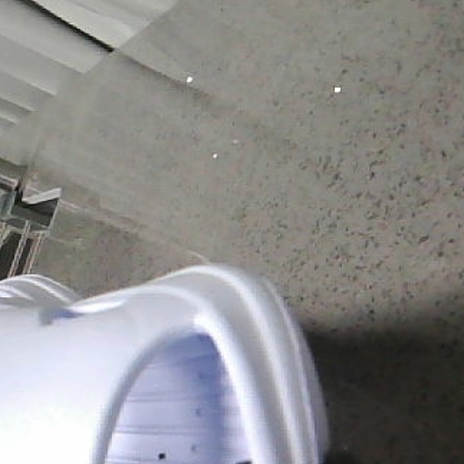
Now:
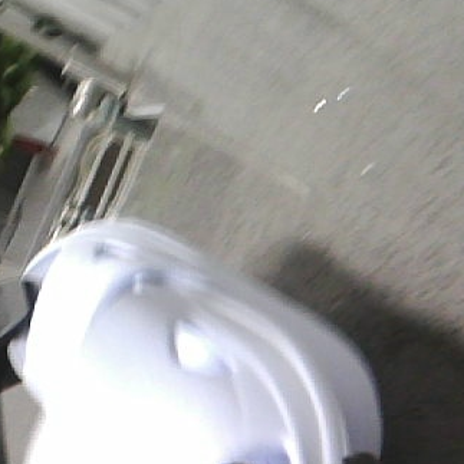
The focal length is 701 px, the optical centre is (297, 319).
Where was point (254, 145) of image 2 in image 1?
[155, 204]
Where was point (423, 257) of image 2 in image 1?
[323, 266]
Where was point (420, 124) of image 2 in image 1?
[306, 154]
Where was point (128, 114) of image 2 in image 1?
[24, 202]
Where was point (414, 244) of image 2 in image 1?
[314, 256]
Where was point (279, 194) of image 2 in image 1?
[183, 242]
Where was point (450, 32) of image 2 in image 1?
[322, 73]
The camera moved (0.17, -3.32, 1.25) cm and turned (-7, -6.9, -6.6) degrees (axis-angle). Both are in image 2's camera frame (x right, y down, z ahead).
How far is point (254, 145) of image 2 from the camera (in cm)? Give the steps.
Same point in image 1: (155, 204)
Lens distortion: small
Without the rotation = (155, 204) rotated by (7, 6.9, 6.6) degrees = (258, 105)
Disparity in y = 105 - 145 = -40 px
Pixels from centre = 105 - 319 = -214 px
Depth = (focal length * move down - pixels from centre * move ahead) / disparity = (701 * (-3.32) - (-214) * 1.25) / (-40) = (-2327.32 - (-267.5)) / (-40) = -2059.82 / (-40) = 51.5 cm
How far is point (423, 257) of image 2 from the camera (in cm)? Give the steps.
Same point in image 1: (323, 266)
Lens distortion: small
Without the rotation = (323, 266) rotated by (7, 6.9, 6.6) degrees = (421, 186)
Disparity in y = 186 - 257 = -71 px
Pixels from centre = 186 - 319 = -133 px
Depth = (focal length * move down - pixels from centre * move ahead) / disparity = (701 * (-3.32) - (-133) * 1.25) / (-71) = (-2327.32 - (-166.25)) / (-71) = -2161.07 / (-71) = 30.4 cm
